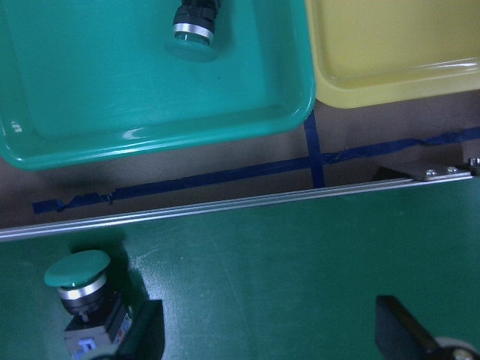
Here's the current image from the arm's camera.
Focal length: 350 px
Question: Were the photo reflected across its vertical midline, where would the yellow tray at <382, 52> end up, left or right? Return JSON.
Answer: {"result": "left"}

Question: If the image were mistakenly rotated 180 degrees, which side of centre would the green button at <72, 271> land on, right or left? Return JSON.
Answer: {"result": "right"}

